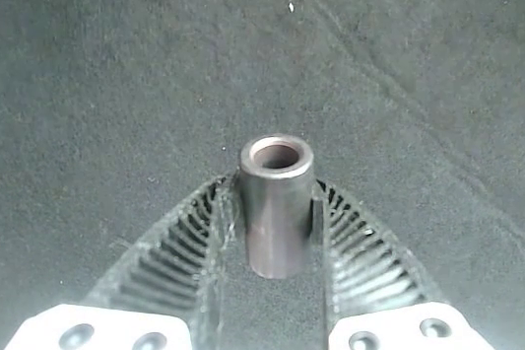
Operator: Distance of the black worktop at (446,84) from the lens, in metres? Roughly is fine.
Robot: 0.27
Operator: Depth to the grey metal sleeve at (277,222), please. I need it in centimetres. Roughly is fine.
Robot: 12
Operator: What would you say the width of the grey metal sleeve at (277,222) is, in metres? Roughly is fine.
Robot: 0.02
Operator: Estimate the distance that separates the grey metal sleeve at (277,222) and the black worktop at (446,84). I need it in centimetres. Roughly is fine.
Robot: 19
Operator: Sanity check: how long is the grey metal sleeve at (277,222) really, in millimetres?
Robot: 41
